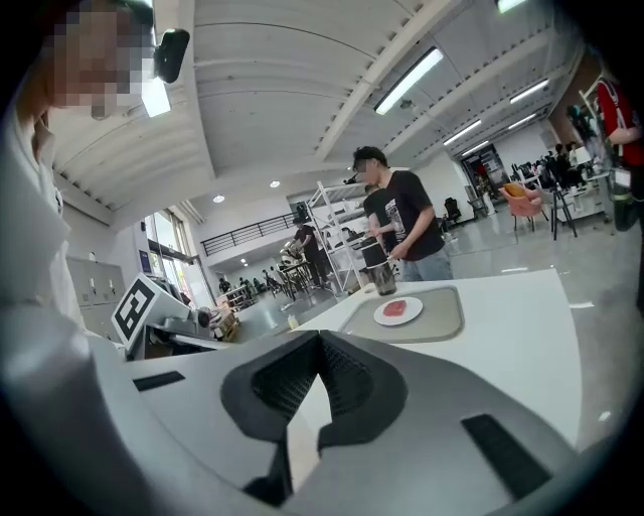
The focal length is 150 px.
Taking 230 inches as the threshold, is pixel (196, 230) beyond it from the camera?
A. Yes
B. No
B

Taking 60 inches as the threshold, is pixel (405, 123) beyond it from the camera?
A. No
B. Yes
B

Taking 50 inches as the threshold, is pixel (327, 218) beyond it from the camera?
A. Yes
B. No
A

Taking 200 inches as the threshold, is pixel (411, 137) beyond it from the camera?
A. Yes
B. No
B

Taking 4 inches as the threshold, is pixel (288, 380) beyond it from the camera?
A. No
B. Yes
A

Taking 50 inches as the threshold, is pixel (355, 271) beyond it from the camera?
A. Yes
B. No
A

